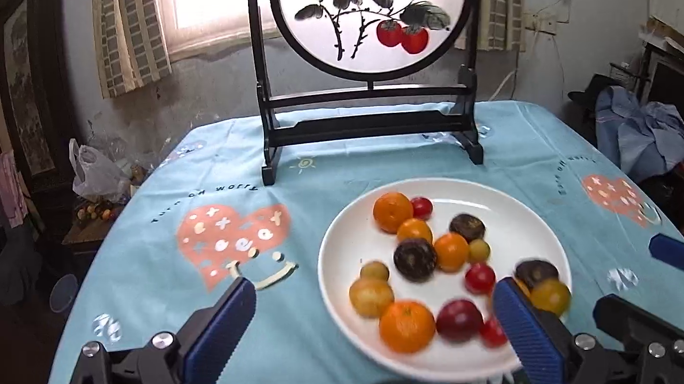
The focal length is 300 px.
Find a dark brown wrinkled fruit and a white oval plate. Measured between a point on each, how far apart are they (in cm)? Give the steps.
Dark brown wrinkled fruit: pixel (414, 255), depth ≈ 27.3 cm
White oval plate: pixel (516, 234), depth ≈ 32.2 cm
Difference across the image ≈ 13.2 cm
Depth difference = 32.2 - 27.3 = 4.9 cm
Total distance = sqrt(difference across the image^2 + depth difference^2) = sqrt(13.2^2 + 4.9^2) = 14.1 cm
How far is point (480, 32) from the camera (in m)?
0.81
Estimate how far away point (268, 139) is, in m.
0.44
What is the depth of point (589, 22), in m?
0.92
